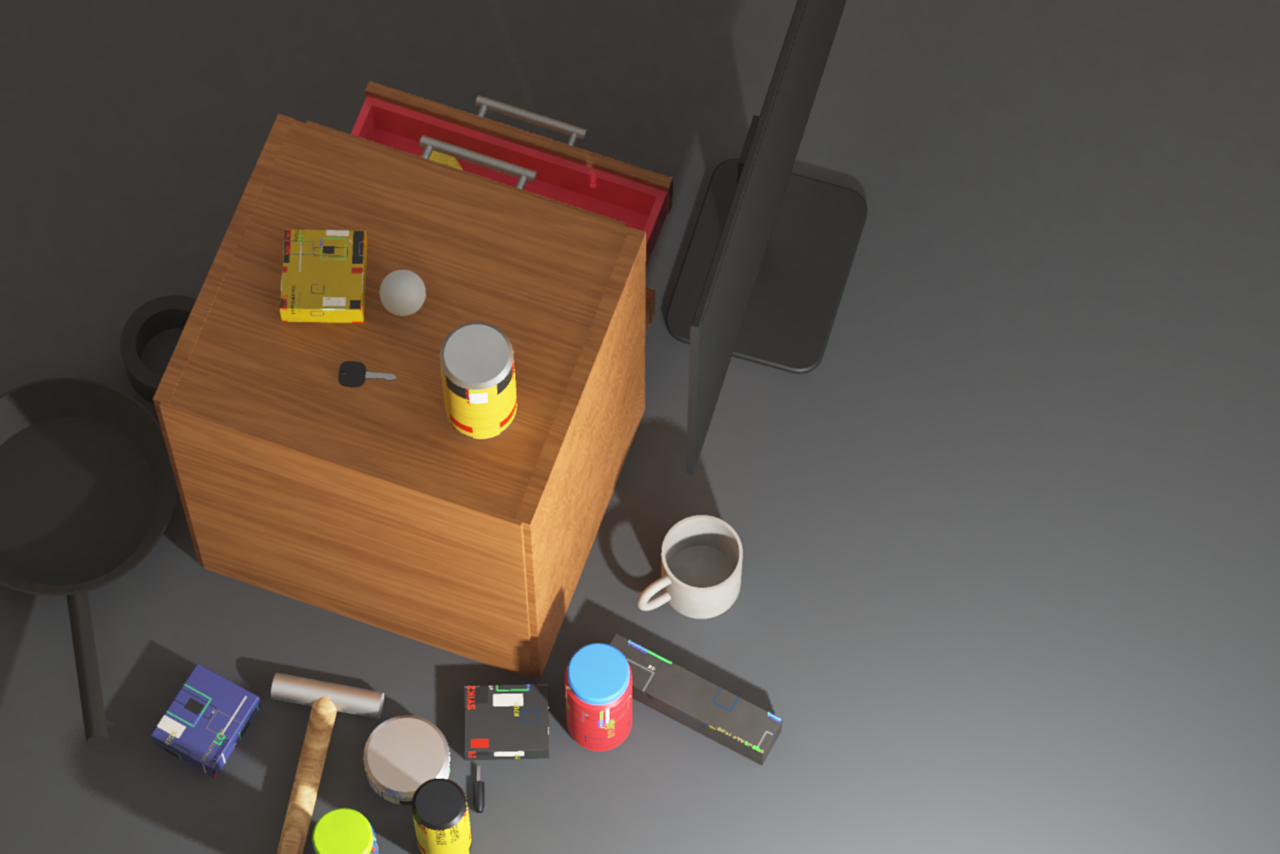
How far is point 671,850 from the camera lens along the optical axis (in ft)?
13.080

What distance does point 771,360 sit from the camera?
4182 millimetres

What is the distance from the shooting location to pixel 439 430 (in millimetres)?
3703

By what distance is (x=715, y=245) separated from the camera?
166.68 inches

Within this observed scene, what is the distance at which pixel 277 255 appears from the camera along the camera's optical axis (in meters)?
3.772

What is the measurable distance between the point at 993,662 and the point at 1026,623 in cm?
5.5

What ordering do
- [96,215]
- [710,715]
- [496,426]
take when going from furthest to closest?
[96,215] → [710,715] → [496,426]

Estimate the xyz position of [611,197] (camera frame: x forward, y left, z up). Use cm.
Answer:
(404.9, 2.9, 23.1)

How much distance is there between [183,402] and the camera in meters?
3.714

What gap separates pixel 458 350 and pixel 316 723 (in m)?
0.571

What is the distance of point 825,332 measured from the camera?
13.763 feet

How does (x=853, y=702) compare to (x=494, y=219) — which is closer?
(x=494, y=219)

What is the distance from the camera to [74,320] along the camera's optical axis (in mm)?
4210

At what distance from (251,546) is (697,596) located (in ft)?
1.465

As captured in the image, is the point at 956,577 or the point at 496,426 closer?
the point at 496,426

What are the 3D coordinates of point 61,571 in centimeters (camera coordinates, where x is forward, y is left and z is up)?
(409.6, 58.9, -14.7)

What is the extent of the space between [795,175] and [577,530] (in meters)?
0.522
